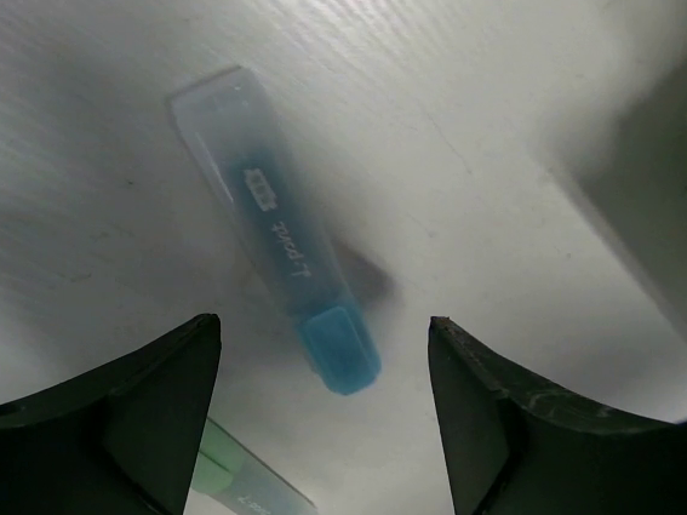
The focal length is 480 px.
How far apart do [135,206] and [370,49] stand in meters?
0.08

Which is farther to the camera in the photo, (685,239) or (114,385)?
(685,239)

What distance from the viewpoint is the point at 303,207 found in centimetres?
13.6

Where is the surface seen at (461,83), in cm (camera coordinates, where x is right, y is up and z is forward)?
(3.4, 5.1, 14.0)

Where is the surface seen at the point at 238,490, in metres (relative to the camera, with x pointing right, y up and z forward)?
(-0.043, -0.095, 0.189)

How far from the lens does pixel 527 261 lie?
0.19m

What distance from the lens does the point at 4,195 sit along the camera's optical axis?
0.396 feet

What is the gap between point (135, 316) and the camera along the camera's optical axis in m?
0.15

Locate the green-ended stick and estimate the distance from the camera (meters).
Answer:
(257, 498), 0.198 meters

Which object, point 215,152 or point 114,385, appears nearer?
point 114,385

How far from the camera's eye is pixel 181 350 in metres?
0.11

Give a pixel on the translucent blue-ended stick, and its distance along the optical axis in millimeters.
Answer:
(278, 238), 136 millimeters

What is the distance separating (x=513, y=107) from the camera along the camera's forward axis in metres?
0.15

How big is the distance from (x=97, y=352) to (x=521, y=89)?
158 mm

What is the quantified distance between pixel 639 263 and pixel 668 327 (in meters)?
0.06

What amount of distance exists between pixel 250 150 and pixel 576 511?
103 millimetres

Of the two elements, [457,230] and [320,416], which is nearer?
[457,230]

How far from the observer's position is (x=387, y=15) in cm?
12.5

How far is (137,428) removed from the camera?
89 mm
